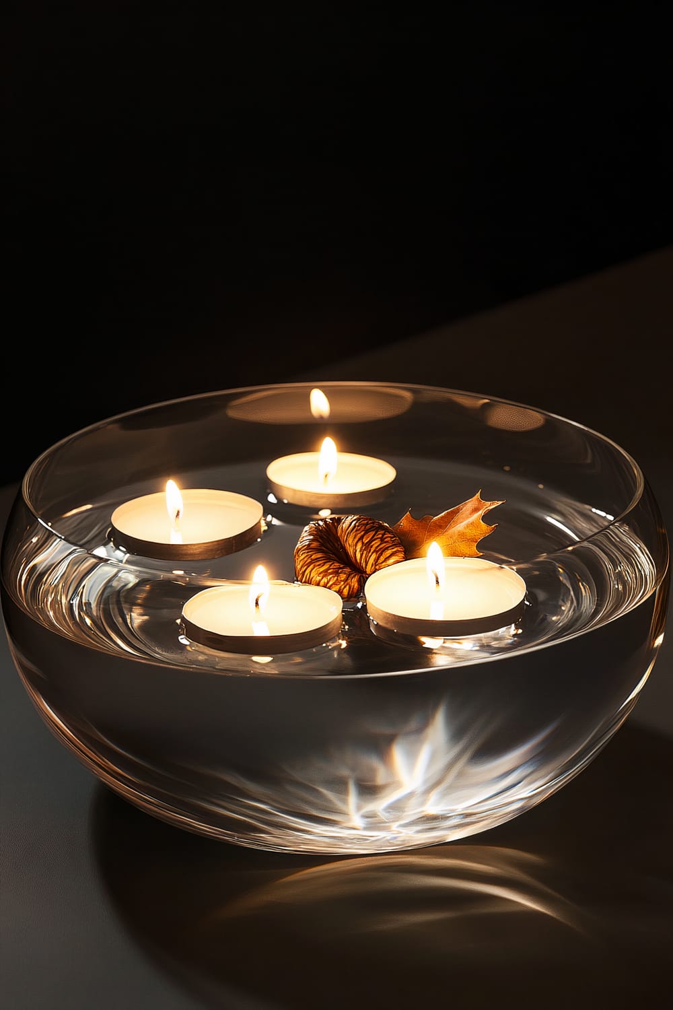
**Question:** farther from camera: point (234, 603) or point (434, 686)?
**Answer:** point (234, 603)

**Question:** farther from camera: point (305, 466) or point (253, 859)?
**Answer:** point (305, 466)

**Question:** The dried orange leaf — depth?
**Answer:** around 47.7 centimetres

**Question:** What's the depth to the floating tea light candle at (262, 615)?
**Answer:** around 41.8 centimetres

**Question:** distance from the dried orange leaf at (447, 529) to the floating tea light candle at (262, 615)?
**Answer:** around 7.8 centimetres

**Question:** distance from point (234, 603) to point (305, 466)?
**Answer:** around 11.3 centimetres

